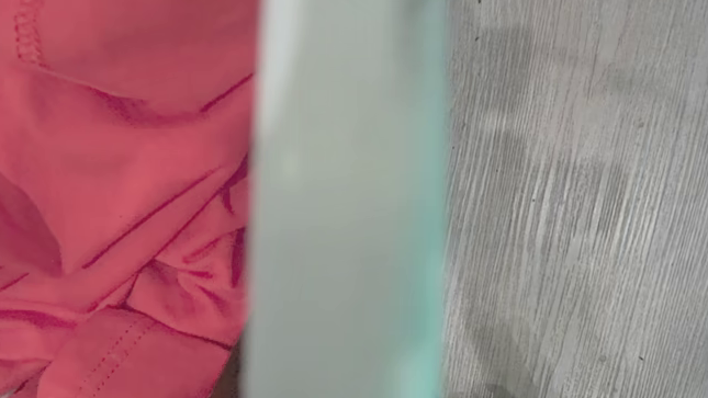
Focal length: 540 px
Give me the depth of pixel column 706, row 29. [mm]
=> 390
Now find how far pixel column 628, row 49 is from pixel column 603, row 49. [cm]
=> 1.7
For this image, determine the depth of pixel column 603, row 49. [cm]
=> 39.8
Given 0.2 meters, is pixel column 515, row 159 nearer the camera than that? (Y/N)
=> N.
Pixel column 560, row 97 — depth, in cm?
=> 40.3
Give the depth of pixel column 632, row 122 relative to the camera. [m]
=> 0.400
